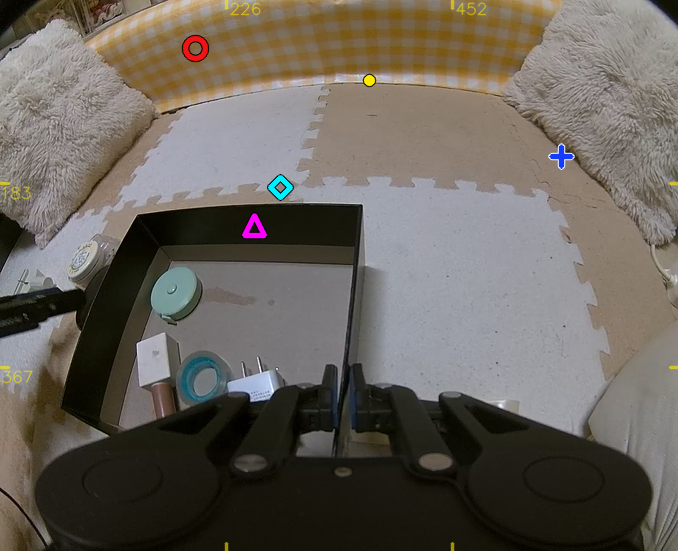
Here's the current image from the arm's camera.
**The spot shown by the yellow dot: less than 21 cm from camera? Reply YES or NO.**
NO

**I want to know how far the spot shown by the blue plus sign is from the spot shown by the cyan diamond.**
38.5 cm

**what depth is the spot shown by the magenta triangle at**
23.1 cm

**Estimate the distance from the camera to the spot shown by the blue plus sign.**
34.0 cm

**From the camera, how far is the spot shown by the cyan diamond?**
32.3 cm

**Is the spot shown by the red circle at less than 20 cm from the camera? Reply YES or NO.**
NO

